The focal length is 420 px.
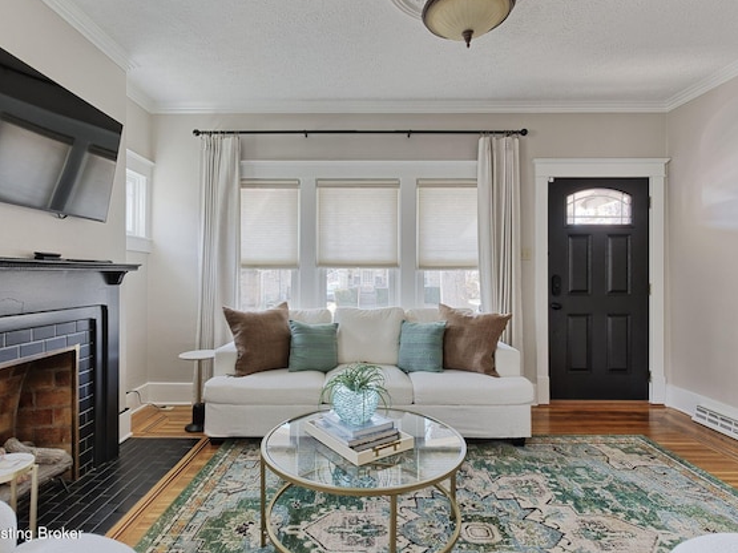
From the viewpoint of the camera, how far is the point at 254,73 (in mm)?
3214

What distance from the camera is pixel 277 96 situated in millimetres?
3620

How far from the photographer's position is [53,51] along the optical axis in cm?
229

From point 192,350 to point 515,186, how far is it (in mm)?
3285

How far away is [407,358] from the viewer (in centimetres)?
320

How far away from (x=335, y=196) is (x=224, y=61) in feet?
4.54

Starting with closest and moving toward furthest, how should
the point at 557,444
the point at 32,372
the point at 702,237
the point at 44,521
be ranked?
the point at 44,521, the point at 32,372, the point at 557,444, the point at 702,237

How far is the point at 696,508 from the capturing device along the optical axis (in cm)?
215

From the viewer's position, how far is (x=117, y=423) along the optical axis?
8.72ft

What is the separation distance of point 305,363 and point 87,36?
2.54 metres

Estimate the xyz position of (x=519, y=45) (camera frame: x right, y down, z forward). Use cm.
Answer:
(101, -156, 283)

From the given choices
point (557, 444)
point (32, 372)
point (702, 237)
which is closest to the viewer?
point (32, 372)

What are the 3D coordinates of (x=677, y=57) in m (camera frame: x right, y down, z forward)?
(2.23, -1.59, 3.06)

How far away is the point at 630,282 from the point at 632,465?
1874 millimetres

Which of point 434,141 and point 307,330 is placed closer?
point 307,330

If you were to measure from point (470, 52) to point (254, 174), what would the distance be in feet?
6.76

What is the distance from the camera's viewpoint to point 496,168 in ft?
12.3

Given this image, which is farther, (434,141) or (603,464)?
(434,141)

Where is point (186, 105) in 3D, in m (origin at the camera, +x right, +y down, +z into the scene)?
(-1.65, -1.55, 3.73)

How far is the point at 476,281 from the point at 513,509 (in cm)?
212

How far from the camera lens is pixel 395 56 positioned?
2960 mm

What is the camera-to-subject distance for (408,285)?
12.6ft

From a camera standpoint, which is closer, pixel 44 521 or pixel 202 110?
pixel 44 521
